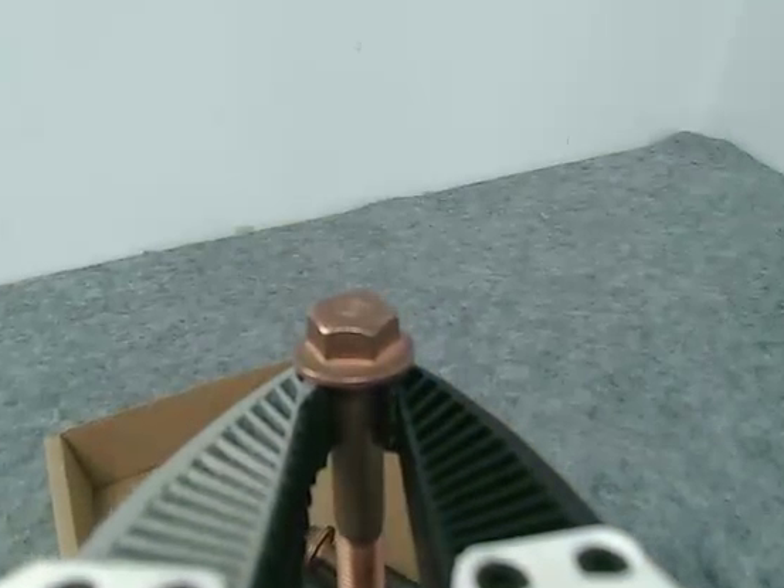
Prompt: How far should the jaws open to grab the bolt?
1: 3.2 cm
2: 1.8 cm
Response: 2

